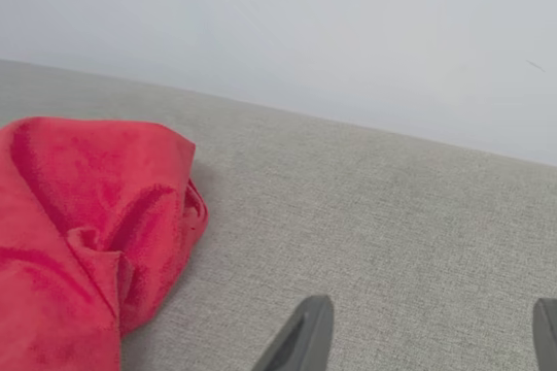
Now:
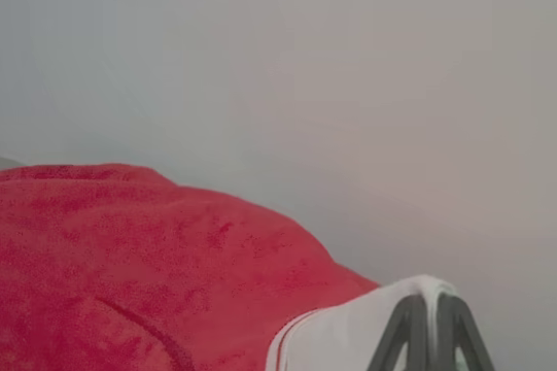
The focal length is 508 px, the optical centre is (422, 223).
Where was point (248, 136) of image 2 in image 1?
[237, 7]
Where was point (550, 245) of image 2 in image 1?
[473, 57]
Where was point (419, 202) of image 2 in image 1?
[375, 40]
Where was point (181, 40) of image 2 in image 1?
out of view
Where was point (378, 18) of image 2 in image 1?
out of view
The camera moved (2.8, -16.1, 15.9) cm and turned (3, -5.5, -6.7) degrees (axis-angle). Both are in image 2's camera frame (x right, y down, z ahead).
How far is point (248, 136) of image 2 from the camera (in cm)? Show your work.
Match in image 1: (237, 7)
Lens distortion: small
Without the rotation = (237, 7) rotated by (-3, 5.5, 6.7) degrees = (317, 27)
Disparity in y = 27 - 136 = -109 px
Pixels from centre = 27 - 223 = -196 px
Depth = (focal length * move down - pixels from centre * move ahead) / disparity = (508 * (-16.1) - (-196) * 15.9) / (-109) = (-8178.8 - (-3116.4)) / (-109) = -5062.4 / (-109) = 46.4 cm
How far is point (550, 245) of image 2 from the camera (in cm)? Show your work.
Match in image 1: (473, 57)
Lens distortion: small
Without the rotation = (473, 57) rotated by (-3, 5.5, 6.7) degrees = (539, 93)
Disparity in y = 93 - 245 = -152 px
Pixels from centre = 93 - 223 = -130 px
Depth = (focal length * move down - pixels from centre * move ahead) / disparity = (508 * (-16.1) - (-130) * 15.9) / (-152) = (-8178.8 - (-2067)) / (-152) = -6111.8 / (-152) = 40.2 cm
